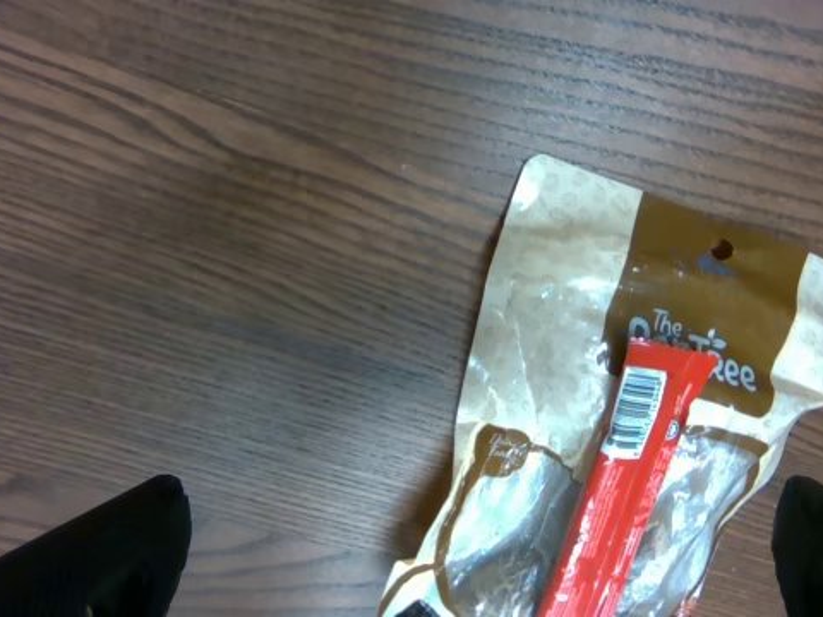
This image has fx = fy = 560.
**Question:** If a banner gradually covered the image from the bottom up, which of the brown-and-white snack pouch at x=618, y=264 or the red stick-shaped packet at x=667, y=371 would be hidden first?
**Answer:** the red stick-shaped packet

**Question:** Counting pixel rows from the top of the image, which of the brown-and-white snack pouch at x=618, y=264 or the red stick-shaped packet at x=667, y=371 has the lower row index?
**Answer:** the brown-and-white snack pouch

